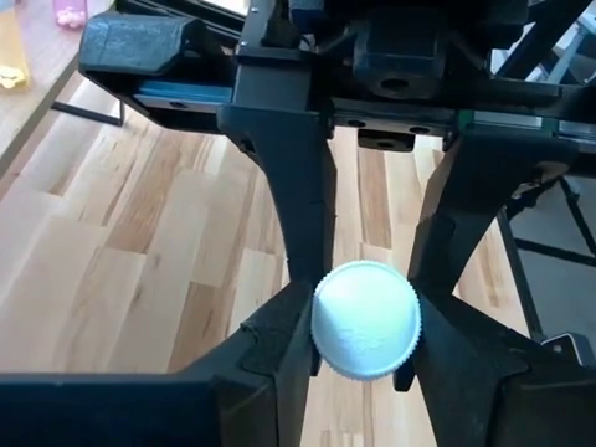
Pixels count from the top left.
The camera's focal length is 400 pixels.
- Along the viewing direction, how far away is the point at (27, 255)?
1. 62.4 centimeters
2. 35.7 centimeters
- 2
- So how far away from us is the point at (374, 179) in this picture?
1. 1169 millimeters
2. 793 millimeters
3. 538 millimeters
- 3
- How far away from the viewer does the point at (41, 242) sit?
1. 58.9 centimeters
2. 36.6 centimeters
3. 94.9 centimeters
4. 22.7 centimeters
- 2
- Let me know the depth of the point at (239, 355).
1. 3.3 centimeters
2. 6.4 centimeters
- 2
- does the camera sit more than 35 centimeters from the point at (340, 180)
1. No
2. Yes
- 2
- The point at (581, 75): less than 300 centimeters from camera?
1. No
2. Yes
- 2
